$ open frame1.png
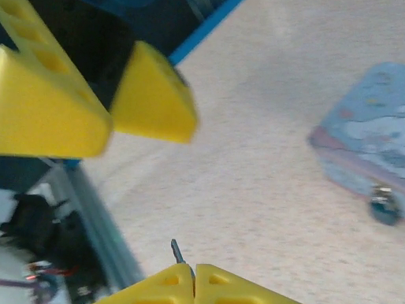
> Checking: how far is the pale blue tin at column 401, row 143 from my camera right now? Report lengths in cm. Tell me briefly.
About 28.5 cm.
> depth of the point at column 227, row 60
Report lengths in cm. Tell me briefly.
It's roughly 65.5 cm from the lens.
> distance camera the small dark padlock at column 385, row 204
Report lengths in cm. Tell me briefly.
About 29.9 cm.
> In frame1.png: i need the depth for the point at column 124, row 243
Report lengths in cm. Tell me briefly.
It's roughly 48.5 cm from the lens.
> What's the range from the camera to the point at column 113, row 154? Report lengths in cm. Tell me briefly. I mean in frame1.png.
Somewhere near 66.2 cm.
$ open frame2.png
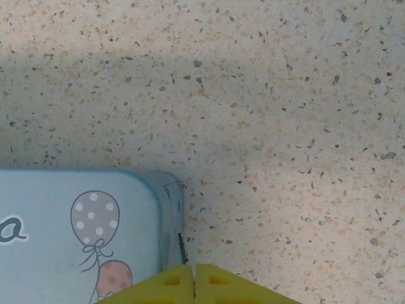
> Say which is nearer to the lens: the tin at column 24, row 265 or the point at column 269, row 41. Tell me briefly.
That's the tin at column 24, row 265.
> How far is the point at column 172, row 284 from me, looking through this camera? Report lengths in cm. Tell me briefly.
About 7.7 cm.
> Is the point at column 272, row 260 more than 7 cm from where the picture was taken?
Yes.
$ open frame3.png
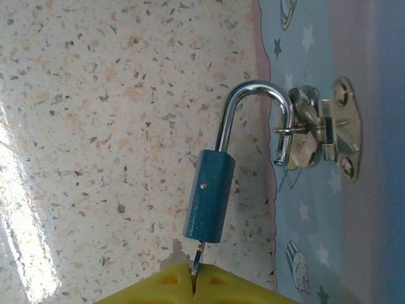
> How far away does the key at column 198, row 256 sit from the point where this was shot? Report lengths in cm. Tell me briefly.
8.5 cm.
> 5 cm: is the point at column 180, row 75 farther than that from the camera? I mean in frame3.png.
Yes.
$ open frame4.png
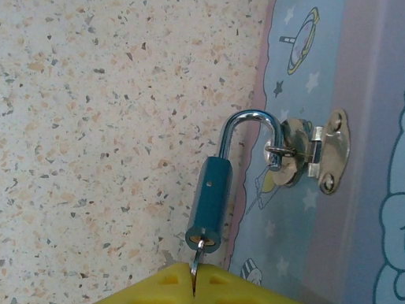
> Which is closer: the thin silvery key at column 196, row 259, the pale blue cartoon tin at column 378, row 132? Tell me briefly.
The pale blue cartoon tin, I think.
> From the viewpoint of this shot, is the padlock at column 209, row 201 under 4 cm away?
No.
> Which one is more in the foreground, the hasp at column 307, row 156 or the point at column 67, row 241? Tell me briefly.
The hasp at column 307, row 156 is closer to the camera.
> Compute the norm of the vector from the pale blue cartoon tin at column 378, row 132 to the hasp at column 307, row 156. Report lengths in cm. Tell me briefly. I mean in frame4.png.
I'd say 2.0 cm.
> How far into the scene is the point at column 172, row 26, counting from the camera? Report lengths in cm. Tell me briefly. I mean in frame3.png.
About 12.4 cm from the camera.
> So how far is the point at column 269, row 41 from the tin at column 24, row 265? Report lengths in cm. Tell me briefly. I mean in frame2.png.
The distance is about 14.8 cm.
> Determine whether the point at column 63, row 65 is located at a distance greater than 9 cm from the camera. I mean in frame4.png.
Yes.
